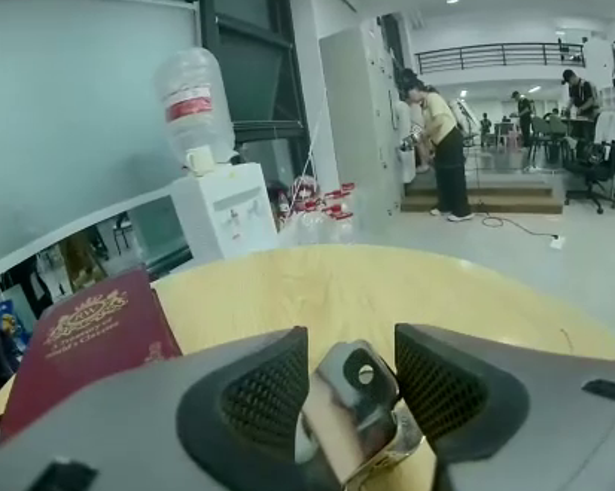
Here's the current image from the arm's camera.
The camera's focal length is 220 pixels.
Operator: Tell me the distance from the viewpoint to the spot at pixel <197, 252>. (in m) Digits only.
Robot: 0.95
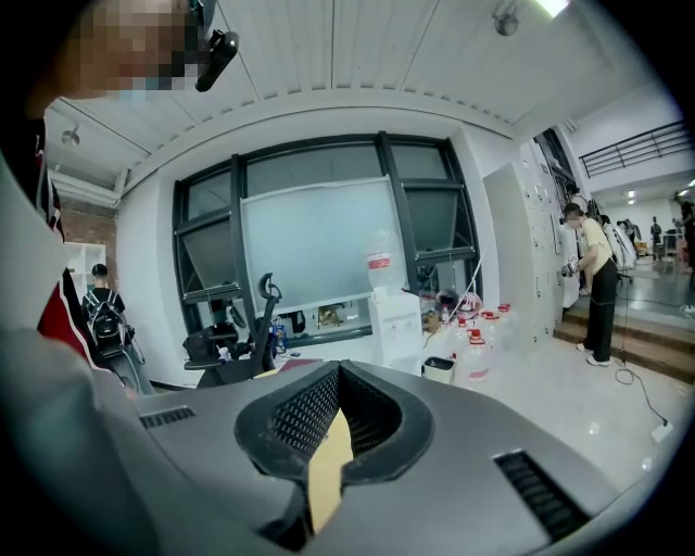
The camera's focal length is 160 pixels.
Operator: Tell me the distance from the viewpoint to the spot at pixel <451, 364>. (in m) Digits only.
Robot: 1.11
